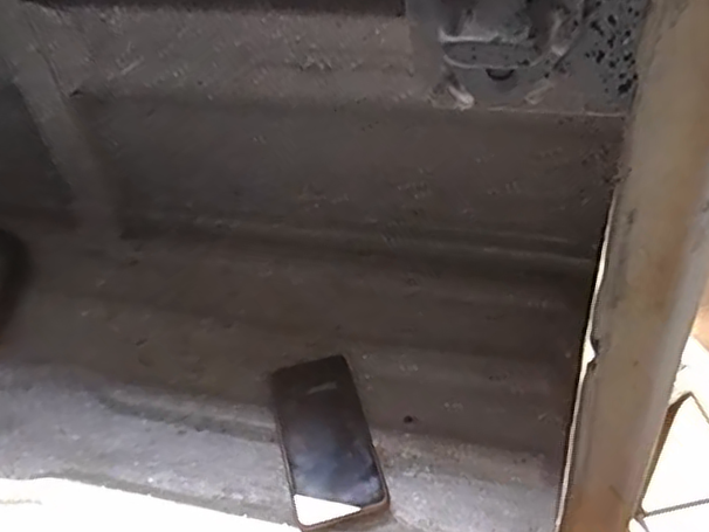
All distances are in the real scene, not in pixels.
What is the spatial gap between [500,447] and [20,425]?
1.543 ft

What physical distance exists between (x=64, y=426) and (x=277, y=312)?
0.786 ft

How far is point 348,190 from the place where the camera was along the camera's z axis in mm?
842

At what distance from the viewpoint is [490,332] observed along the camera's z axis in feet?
2.462

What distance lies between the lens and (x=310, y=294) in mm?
829

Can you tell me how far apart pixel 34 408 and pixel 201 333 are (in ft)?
0.589

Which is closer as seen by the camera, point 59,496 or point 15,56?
point 59,496

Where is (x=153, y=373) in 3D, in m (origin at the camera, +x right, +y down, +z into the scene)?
(-0.205, 0.110, 0.774)

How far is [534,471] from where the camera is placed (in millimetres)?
639

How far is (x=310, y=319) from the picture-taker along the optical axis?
803 mm

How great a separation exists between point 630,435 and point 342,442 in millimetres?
342

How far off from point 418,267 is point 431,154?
0.129 m

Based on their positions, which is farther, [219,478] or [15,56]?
[15,56]

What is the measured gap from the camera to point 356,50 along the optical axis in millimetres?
694

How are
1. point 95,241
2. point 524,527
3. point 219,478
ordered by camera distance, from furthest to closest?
point 95,241
point 219,478
point 524,527

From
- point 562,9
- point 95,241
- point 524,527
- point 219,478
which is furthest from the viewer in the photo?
point 95,241

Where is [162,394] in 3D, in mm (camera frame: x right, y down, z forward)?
(-190, 128, 750)

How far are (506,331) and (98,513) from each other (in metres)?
0.415

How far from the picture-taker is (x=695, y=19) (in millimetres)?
227

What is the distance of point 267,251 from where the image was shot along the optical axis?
2.851 ft

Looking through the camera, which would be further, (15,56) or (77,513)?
(15,56)

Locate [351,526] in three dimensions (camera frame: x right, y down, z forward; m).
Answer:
(-0.002, 0.217, 0.621)

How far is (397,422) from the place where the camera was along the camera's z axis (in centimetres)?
70.2
